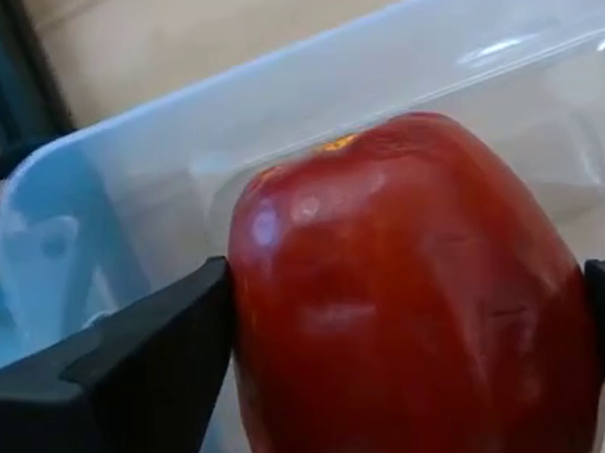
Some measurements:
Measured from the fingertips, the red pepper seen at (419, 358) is 29 mm away.
